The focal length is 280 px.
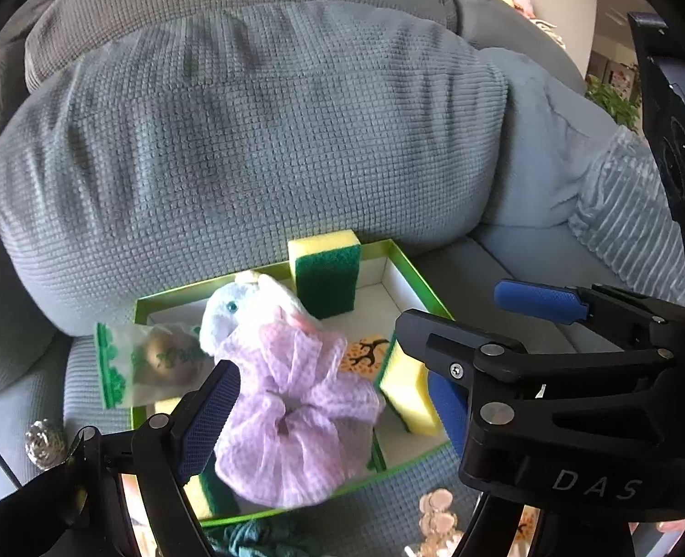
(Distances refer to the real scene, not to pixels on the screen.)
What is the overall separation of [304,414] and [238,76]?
0.860 feet

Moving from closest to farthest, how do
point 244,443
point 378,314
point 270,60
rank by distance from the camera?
point 244,443 → point 270,60 → point 378,314

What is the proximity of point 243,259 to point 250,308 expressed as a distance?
55 millimetres

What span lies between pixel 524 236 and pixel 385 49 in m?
0.442

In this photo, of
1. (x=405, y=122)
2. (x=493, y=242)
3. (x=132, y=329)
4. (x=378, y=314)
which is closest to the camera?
(x=132, y=329)

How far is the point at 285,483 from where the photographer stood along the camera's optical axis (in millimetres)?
125

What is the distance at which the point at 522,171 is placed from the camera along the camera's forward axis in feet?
1.281

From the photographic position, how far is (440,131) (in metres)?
0.266

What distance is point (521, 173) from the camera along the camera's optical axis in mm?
394

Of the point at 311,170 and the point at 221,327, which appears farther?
the point at 311,170

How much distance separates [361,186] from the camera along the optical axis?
255mm

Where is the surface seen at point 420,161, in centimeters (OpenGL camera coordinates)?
(8.1, 12.1, -26.7)

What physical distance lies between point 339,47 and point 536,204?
1.494ft

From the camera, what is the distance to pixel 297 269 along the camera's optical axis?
242 millimetres

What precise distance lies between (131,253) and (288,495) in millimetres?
213

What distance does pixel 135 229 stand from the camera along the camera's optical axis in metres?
0.180

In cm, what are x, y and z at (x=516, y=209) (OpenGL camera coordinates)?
(32.9, 13.3, -45.2)

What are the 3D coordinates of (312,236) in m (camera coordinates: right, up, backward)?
(-0.027, 0.039, -0.257)

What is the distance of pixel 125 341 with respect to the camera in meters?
0.163

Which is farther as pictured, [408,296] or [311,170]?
[408,296]

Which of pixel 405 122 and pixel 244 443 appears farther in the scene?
pixel 405 122

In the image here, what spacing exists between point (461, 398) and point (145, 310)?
27.1 cm

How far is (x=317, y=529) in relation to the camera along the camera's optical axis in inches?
6.12
